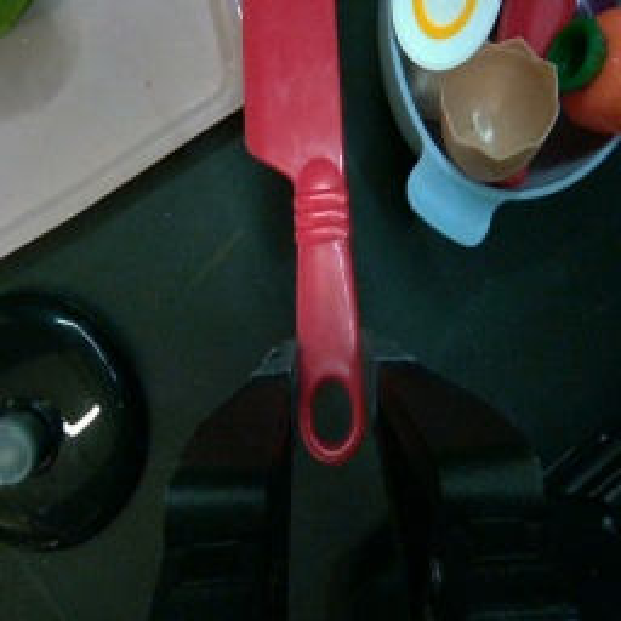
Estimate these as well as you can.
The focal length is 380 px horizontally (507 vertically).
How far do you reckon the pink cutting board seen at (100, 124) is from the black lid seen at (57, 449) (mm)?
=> Approx. 133 mm
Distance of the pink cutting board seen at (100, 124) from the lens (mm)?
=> Approx. 191 mm
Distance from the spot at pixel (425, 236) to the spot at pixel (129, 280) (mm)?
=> Approx. 164 mm
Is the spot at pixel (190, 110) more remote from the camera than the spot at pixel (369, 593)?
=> No
